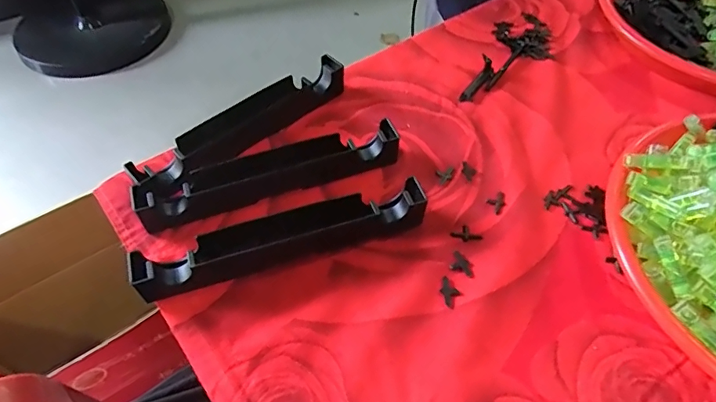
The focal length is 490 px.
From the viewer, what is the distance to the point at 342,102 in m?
0.441

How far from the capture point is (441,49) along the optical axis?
1.628 ft

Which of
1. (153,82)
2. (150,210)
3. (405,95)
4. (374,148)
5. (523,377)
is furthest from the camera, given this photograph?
(153,82)

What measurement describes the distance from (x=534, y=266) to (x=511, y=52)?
0.804 feet

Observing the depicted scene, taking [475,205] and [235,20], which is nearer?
[475,205]

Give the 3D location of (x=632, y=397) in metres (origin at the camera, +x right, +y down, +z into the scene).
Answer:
(0.159, 0.114, 0.282)

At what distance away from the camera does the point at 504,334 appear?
30.6 centimetres

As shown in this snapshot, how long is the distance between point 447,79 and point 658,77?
19.7 cm

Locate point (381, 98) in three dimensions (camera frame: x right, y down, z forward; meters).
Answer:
(0.022, -0.093, 0.444)

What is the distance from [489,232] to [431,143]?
9.7 cm

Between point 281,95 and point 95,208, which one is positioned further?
point 95,208

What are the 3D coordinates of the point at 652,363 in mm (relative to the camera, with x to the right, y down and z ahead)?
(178, 98, 294)

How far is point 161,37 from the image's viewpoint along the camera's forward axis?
1450mm

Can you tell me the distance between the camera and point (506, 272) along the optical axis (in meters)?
0.330

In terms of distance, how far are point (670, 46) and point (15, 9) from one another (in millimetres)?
1804

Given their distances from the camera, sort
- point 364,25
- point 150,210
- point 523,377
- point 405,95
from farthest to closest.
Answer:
point 364,25
point 405,95
point 150,210
point 523,377

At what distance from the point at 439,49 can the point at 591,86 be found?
14.9cm

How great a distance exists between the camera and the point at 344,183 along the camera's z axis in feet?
1.265

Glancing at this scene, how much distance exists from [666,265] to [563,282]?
0.061 m

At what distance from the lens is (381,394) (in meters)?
0.285

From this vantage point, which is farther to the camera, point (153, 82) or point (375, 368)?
point (153, 82)

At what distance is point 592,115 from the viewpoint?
429mm

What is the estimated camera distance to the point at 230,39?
4.733 feet
